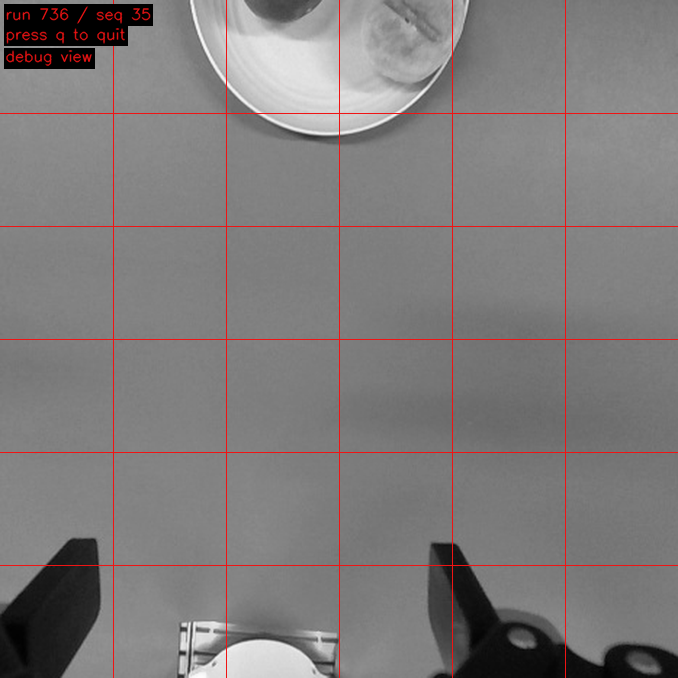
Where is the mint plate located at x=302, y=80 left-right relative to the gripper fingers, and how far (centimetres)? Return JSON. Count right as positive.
{"right_cm": 1.2}
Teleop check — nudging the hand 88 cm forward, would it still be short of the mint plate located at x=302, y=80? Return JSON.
{"value": false}
